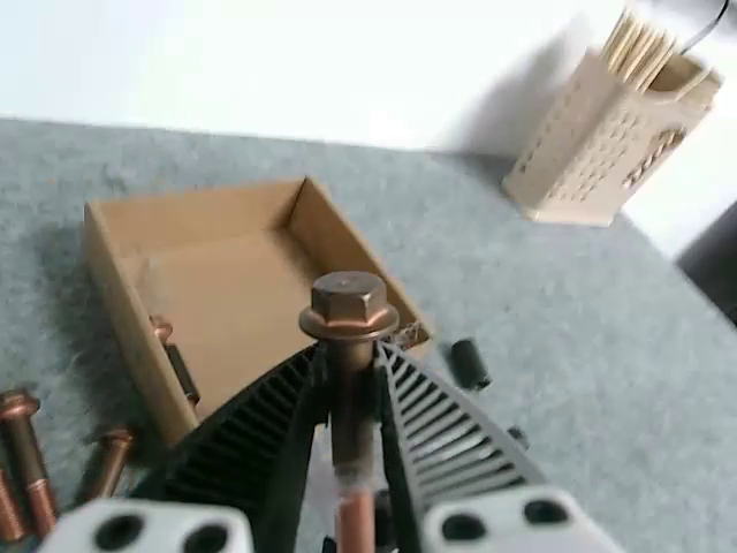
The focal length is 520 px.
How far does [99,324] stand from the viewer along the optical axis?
11.85 inches

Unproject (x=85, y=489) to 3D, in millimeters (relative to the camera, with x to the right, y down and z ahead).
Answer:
(-130, 98, 241)

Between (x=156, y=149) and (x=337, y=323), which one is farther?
(x=156, y=149)

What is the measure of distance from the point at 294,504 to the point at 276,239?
318 millimetres

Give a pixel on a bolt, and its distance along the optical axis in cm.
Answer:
(348, 304), 11.6 cm

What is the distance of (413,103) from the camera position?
54.5 cm

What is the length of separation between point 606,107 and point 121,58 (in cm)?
43.2

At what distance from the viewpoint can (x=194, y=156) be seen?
440 mm

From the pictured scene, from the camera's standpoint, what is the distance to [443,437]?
0.093 m

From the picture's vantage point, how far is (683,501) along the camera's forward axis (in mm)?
374

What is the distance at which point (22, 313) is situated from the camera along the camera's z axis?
0.947ft

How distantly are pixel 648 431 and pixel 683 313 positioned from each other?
0.209 metres

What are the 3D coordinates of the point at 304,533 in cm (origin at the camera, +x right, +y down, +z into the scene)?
(-3.2, 13.0, 26.2)

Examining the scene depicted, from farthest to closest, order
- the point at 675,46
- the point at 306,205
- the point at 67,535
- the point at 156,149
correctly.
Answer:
the point at 675,46 > the point at 156,149 > the point at 306,205 > the point at 67,535

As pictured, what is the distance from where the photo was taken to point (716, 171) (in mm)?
918

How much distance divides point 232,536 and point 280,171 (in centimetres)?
42.6

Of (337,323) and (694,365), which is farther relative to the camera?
(694,365)

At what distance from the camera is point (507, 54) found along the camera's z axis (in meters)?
0.548
